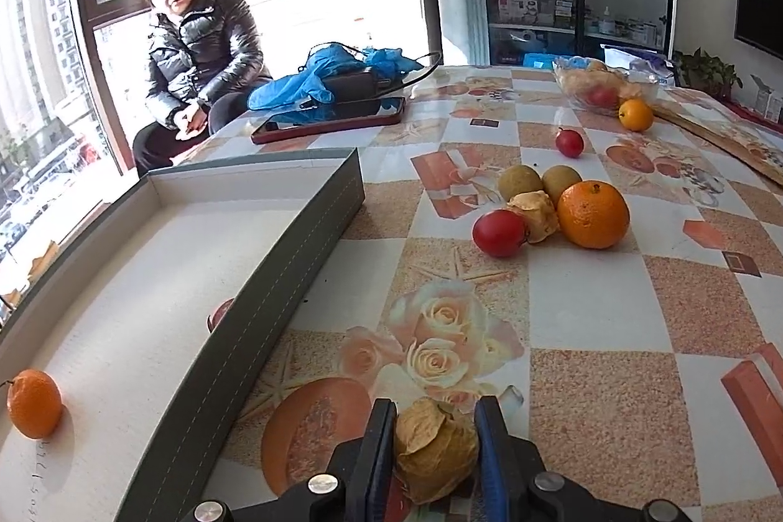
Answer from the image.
**If a cloth is pulled across the picture starting from the left edge, which gets covered first: the red fruit @ (499, 232) or the phone? Return JSON.**
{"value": "the phone"}

**If an outpainting tool extended the scene outward past the phone, away from the mandarin @ (593, 212), which border would grow, left or right? Return JSON.**
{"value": "left"}

**Reading the picture downward from its upper edge, which comes last, the phone or the red fruit @ (499, 232)? Return JSON.**
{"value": "the red fruit"}

**Considering only the mandarin @ (593, 212) and the phone, is the mandarin @ (593, 212) in the foreground or the background? Return JSON.**
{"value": "the foreground"}

